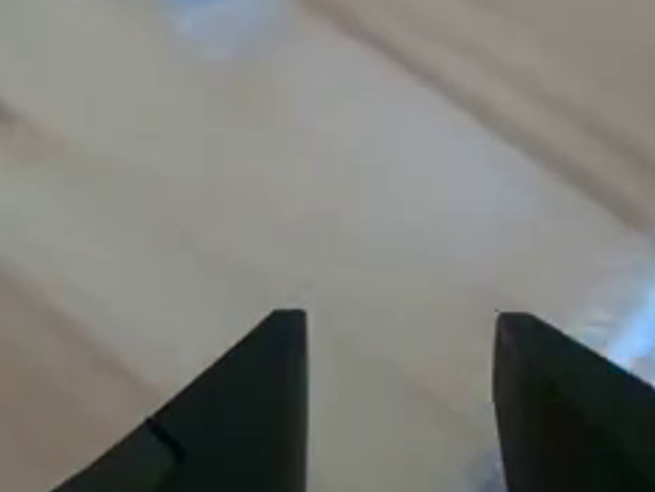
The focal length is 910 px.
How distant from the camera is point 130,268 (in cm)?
17.5

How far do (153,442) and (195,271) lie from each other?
0.335 feet

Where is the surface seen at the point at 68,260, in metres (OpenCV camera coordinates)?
(-0.050, 0.003, 0.177)

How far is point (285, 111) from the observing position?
176 millimetres

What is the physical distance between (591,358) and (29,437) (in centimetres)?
11.7

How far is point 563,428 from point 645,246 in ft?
0.290

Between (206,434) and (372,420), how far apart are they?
0.306ft

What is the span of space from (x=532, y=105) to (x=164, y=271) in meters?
0.076

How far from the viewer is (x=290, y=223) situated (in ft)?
0.565

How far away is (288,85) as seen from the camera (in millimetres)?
177

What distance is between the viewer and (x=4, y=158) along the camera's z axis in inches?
7.19

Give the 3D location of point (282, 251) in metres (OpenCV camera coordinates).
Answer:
(-0.008, 0.001, 0.171)

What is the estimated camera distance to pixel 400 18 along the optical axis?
17.6 cm

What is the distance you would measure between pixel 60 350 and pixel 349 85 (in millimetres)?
75

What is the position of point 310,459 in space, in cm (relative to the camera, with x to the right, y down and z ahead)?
(-0.3, 3.8, 16.4)

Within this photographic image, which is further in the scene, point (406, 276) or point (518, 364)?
point (406, 276)

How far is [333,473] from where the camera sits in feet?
0.536

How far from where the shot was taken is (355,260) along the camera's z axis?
0.169 meters

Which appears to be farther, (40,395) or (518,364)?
(40,395)

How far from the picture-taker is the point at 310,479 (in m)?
0.164
